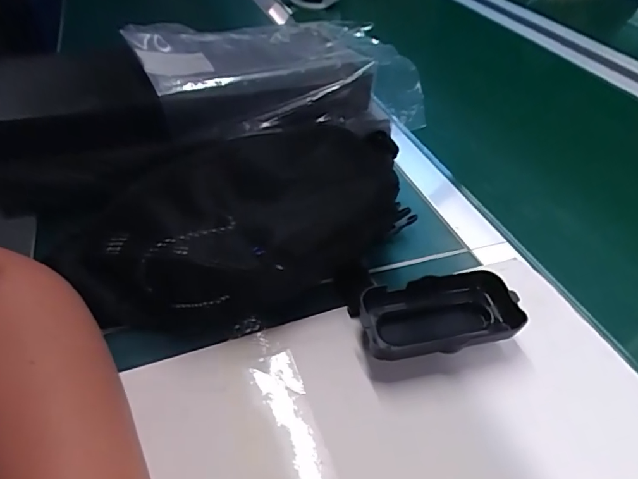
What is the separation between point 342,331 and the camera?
32.9 centimetres

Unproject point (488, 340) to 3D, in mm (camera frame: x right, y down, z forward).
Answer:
(116, 69, 318)

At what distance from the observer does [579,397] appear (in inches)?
11.99

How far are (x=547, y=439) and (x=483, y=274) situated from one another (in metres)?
0.11

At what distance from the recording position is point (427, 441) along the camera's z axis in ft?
0.91

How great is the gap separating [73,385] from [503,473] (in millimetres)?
239

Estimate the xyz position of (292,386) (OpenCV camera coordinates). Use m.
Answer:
(-0.017, 0.093, 0.297)

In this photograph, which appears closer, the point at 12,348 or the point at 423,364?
the point at 12,348

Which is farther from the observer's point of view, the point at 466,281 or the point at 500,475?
the point at 466,281

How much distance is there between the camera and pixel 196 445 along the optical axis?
0.875 ft

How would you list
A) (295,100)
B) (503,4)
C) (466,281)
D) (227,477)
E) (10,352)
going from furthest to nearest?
(503,4) → (295,100) → (466,281) → (227,477) → (10,352)

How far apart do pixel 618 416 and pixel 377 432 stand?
15.5cm

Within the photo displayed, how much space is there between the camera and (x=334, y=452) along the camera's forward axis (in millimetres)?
271

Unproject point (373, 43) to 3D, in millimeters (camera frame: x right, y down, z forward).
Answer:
(57, -204, 483)

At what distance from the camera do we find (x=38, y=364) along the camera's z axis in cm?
22.5

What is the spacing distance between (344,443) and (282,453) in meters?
0.04

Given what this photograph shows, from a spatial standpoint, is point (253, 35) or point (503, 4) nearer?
point (253, 35)

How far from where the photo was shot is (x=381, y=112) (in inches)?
17.99

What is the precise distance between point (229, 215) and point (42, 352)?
5.60 inches

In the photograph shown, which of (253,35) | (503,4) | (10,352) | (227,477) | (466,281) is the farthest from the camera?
(503,4)

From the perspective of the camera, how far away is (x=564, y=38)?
82.9 cm

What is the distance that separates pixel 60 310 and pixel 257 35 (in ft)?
1.15

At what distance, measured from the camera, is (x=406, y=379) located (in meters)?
0.31
